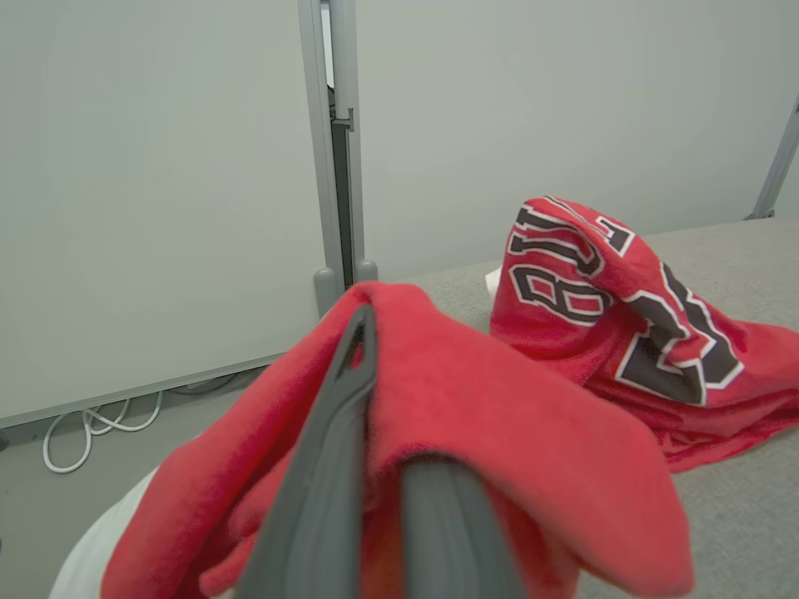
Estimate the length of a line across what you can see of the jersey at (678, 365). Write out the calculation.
Real size ≈ 19.2 cm
Edge pixels: (503, 261), (785, 429)
Size in pixels = √((785 − 503)² + (429 − 261)²) = 328 px
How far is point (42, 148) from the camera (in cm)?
50.5
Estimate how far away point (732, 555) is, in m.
0.174
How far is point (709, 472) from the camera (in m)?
0.209
